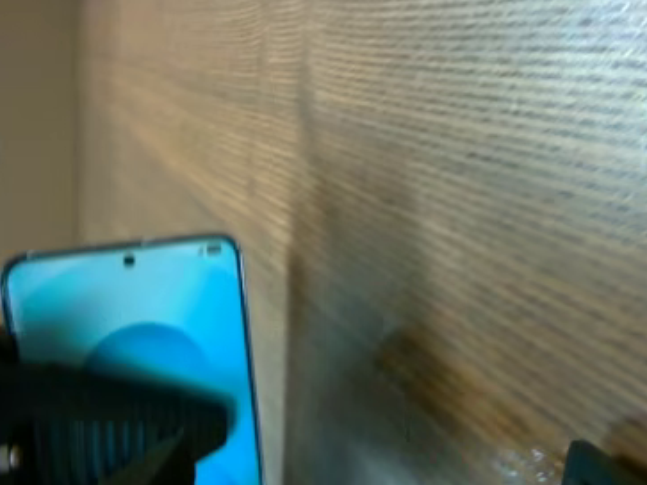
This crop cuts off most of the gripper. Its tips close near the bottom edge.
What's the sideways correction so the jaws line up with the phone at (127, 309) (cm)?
7.0 cm left
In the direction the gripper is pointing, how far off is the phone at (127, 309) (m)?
0.068 m
